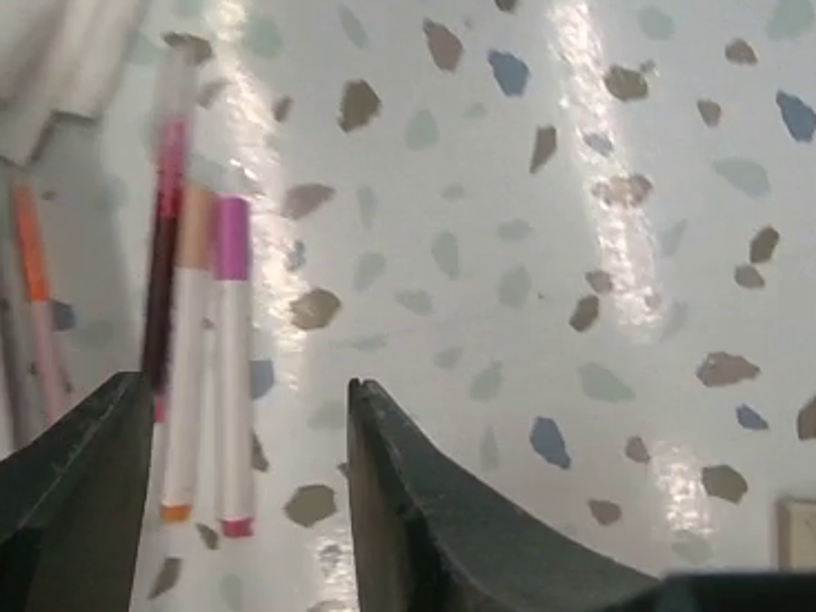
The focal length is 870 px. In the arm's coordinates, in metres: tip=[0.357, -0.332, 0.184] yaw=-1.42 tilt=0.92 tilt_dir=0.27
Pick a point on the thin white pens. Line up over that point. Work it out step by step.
Thin white pens: pixel (230, 334)
Going straight down, the gripper lands at: (338, 351)
Offset right in the image ≈ -0.040 m
Offset up in the image ≈ 0.006 m
Image right, in the arm's axes = (cos(yaw), sin(yaw)) = (cos(-1.42), sin(-1.42)) = (0.150, -0.989)
Image up, in the arm's axes = (-sin(yaw), cos(yaw)) = (0.989, 0.150)
Move = offset right · image right + offset up · image up = -0.040 · (0.150, -0.989) + 0.006 · (0.989, 0.150) = (0.000, 0.040) m
Goal = tip + move = (0.357, -0.332) + (0.000, 0.040) = (0.357, -0.292) m
Distance to move = √(0.000² + 0.040²) = 0.040 m
Lined up to begin with (within 0.02 m)? 0.040 ≥ 0.02, so no
